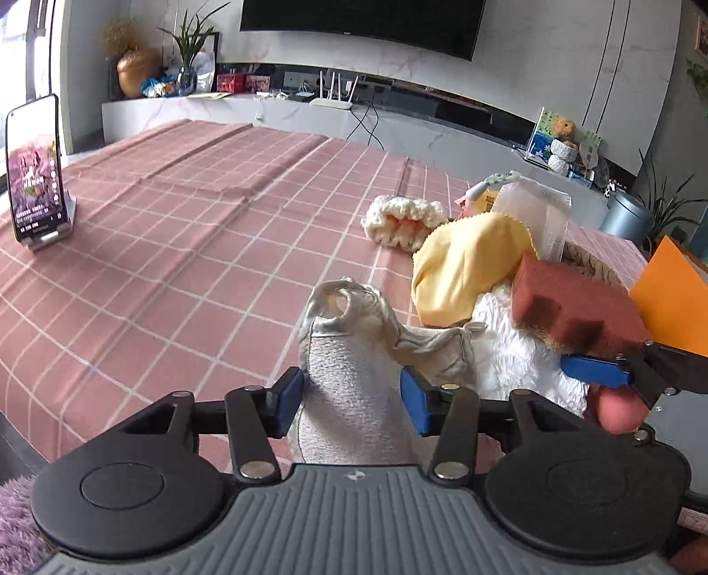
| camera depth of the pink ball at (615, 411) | 17.5 cm |
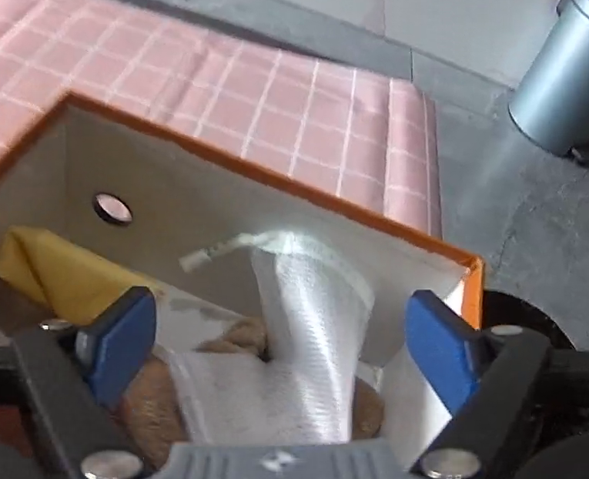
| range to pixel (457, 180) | 116.9 cm |
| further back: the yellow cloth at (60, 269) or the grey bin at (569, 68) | the grey bin |
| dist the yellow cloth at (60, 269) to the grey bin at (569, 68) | 128.8 cm |
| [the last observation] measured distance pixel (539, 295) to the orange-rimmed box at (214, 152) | 93.8 cm |
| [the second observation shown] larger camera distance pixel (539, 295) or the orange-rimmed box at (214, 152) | pixel (539, 295) |
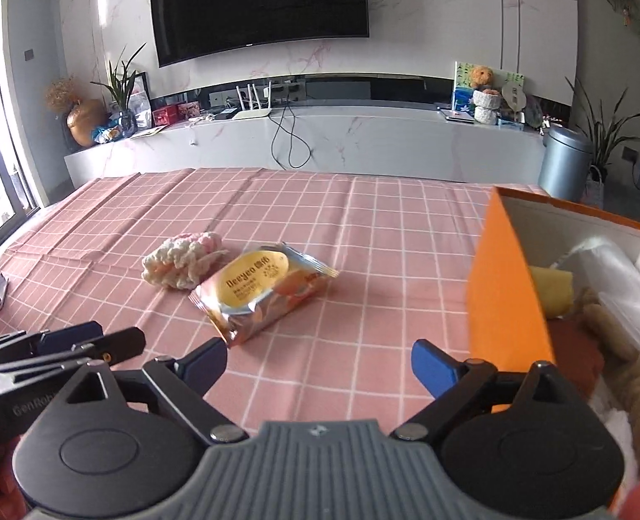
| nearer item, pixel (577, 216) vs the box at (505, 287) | the box at (505, 287) |
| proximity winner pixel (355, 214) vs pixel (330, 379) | pixel (330, 379) |
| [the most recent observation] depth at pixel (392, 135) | 132.8 cm |
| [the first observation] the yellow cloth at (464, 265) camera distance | 22.7 cm |
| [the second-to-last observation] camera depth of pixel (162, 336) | 30.3 cm |
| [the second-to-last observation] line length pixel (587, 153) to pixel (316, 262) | 136.3 cm |
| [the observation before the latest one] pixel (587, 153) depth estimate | 137.3 cm |
